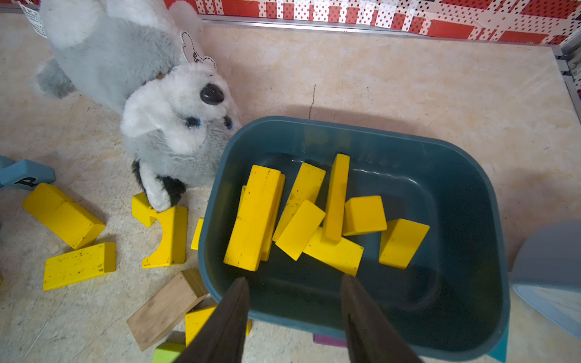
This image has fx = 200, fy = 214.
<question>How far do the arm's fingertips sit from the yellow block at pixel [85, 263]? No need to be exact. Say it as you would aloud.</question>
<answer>Twenty-five centimetres</answer>
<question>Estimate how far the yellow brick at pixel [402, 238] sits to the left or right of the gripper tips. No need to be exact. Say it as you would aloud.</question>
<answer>Eleven centimetres right</answer>
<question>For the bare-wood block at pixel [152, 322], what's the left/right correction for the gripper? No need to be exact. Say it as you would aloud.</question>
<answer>Thirteen centimetres left</answer>
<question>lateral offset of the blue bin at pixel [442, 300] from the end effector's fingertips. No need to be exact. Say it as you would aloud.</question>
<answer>Fifteen centimetres right</answer>
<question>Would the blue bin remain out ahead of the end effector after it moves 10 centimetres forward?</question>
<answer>No</answer>
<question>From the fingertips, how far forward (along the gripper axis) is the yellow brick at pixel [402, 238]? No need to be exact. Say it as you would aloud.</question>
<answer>Nine centimetres</answer>
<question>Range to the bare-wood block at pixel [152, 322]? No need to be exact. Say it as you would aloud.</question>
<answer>Eighteen centimetres</answer>
